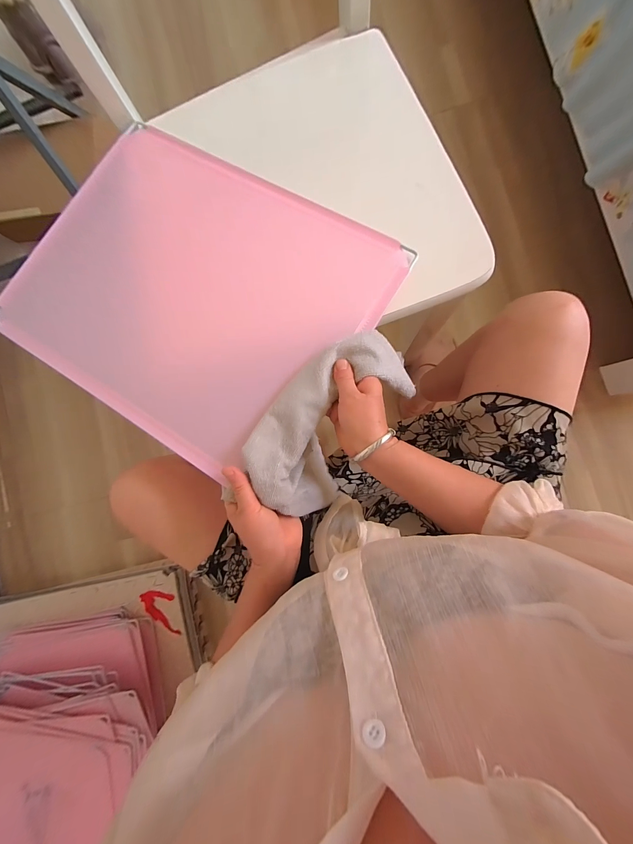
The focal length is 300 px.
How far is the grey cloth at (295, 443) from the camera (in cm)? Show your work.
Opposite edges: (387, 340), (263, 504)
True size ≈ 23.7 cm
Size in pixels = √((387 - 263)² + (504 - 340)²) = 206 px
Distance = focal length · true size / size in pixels = 300 · 23.7 / 206 = 34.5 cm
